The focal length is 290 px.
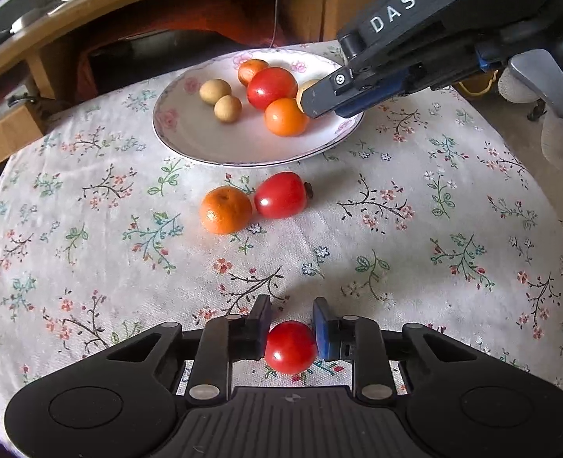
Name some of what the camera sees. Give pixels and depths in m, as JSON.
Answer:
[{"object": "small red tomato", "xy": [289, 348], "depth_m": 0.133}, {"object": "cloth", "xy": [431, 228], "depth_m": 0.195}, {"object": "mandarin", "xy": [226, 209], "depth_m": 0.181}]

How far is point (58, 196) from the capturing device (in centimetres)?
21.6

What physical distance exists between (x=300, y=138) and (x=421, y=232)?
0.121m

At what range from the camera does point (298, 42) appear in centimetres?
46.5

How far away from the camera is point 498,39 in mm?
70

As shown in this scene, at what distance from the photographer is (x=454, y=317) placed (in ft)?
0.522

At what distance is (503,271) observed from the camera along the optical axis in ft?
0.559

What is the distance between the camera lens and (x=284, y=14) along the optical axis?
0.471m

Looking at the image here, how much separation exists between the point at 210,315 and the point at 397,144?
20.8 centimetres

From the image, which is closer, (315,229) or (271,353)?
(271,353)

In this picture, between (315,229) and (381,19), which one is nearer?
(381,19)

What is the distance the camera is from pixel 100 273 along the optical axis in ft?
0.586

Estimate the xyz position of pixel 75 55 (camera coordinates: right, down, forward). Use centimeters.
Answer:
(-31.3, -26.4, 30.0)

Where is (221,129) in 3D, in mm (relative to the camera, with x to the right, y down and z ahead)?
(-53, -87, 243)

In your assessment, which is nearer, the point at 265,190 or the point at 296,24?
the point at 265,190

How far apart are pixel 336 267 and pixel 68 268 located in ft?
0.649

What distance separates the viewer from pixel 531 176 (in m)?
0.212

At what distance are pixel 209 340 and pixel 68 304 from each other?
15.2 cm
